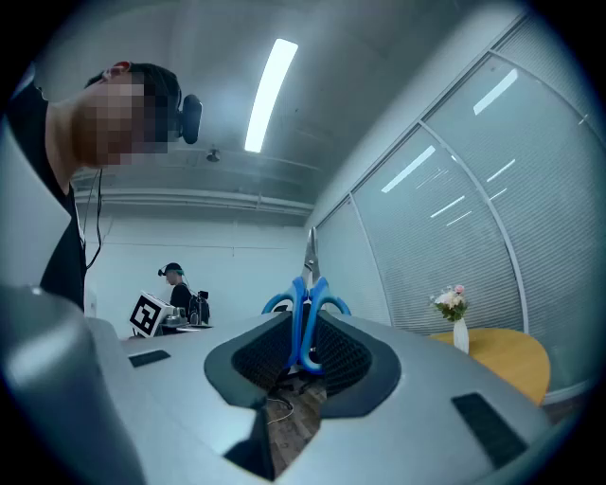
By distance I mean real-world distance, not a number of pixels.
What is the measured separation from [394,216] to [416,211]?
21.9 centimetres

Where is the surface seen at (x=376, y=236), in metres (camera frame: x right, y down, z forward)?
(0.762, -0.059, 1.403)

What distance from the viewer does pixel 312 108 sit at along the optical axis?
1.65 metres

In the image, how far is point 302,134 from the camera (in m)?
2.00

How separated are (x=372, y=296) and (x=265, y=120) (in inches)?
85.22

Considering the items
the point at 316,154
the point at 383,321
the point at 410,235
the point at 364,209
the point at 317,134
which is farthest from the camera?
the point at 316,154

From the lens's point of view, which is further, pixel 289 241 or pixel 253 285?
pixel 289 241

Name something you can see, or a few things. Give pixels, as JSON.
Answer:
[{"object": "scissors", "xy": [305, 316]}]

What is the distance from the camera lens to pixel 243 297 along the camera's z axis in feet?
6.53

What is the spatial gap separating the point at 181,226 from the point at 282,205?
5.945ft

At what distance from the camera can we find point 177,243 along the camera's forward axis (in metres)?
1.90

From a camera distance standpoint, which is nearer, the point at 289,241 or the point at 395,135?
the point at 395,135

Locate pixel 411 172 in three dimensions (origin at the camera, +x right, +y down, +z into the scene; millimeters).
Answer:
(958, -614, 1023)

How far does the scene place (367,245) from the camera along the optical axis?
4.868 feet

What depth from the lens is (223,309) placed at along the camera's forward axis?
5.978 feet

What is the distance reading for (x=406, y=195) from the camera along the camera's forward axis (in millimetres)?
1088

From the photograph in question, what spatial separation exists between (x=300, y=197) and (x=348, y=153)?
4.611 feet

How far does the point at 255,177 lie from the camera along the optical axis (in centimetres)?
240.3
